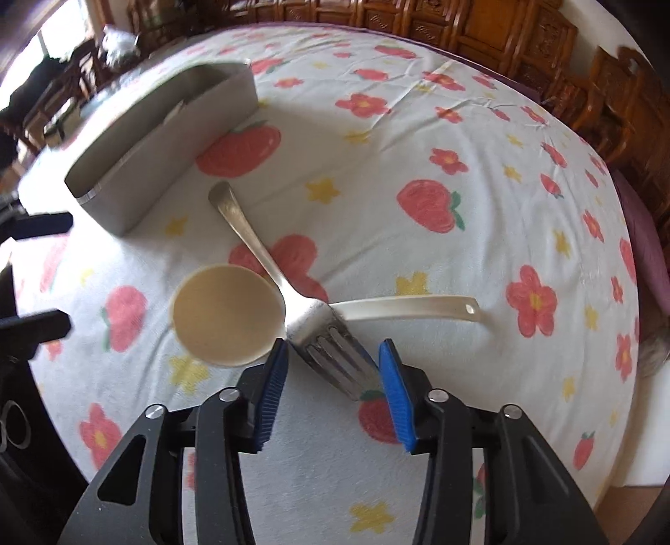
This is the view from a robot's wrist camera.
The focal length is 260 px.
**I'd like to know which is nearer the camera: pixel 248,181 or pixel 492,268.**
pixel 492,268

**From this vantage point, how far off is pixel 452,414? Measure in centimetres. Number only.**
6.4

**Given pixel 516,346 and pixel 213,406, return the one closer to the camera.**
pixel 213,406

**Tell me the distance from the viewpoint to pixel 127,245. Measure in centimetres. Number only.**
15.9

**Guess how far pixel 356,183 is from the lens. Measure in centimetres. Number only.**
17.8

